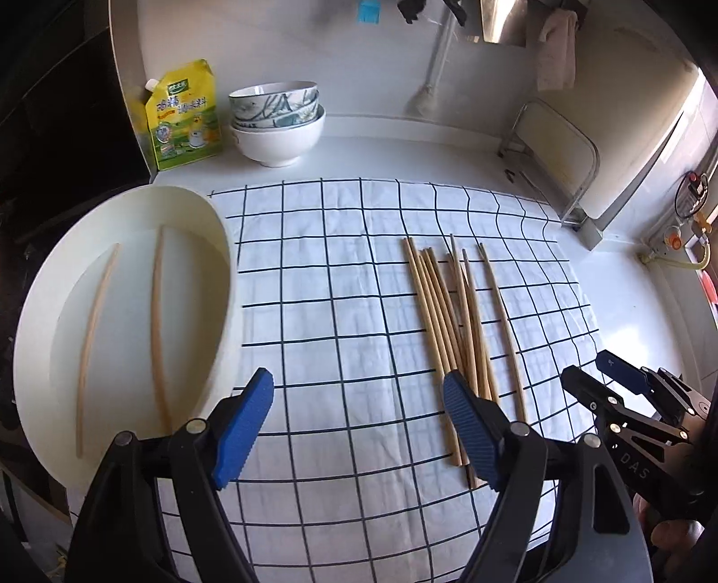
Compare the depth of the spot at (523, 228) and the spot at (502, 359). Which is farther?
spot at (523, 228)

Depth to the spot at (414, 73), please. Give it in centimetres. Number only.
33.0

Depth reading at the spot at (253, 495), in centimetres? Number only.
16.2

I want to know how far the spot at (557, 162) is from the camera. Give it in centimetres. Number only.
33.2

